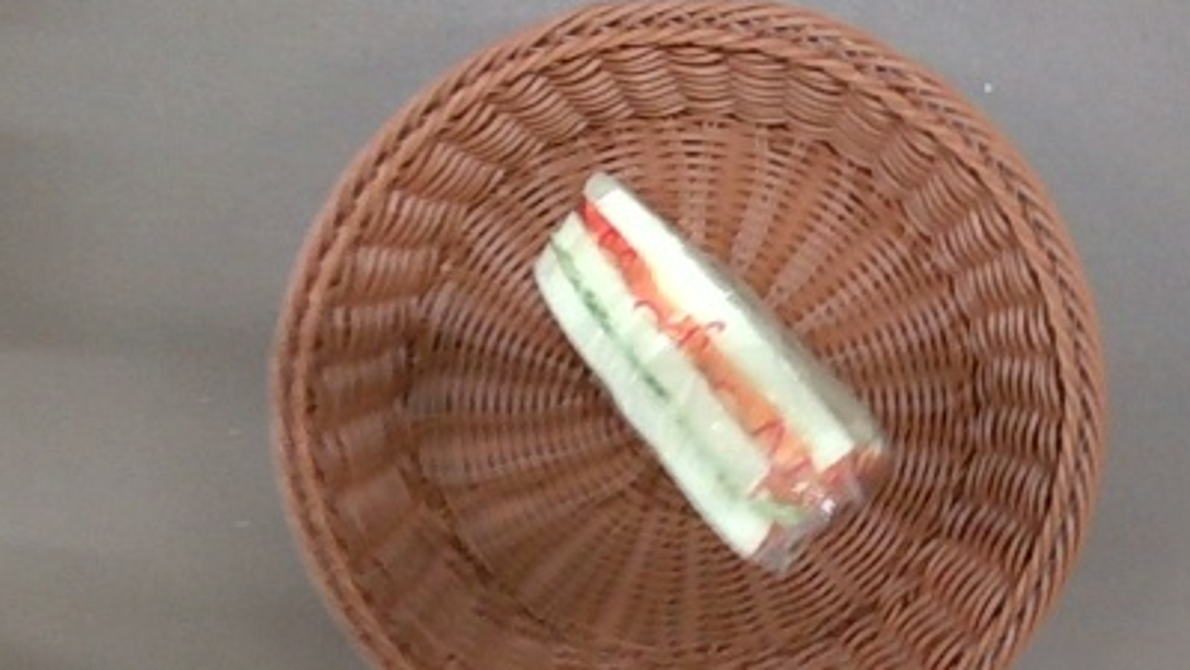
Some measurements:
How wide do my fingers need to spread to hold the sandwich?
2.2 inches
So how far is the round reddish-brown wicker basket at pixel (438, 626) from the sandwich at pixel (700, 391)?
6.5 inches
